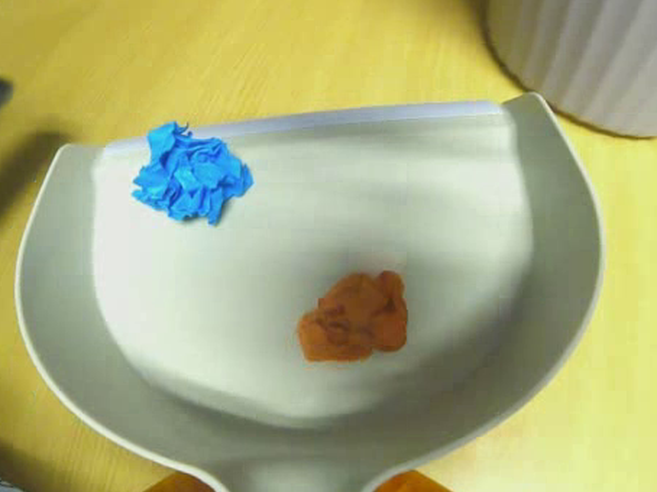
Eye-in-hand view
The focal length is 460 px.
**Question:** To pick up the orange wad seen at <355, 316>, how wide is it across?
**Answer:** 1.5 in

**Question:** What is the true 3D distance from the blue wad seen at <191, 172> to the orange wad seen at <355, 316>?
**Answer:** 3.5 in

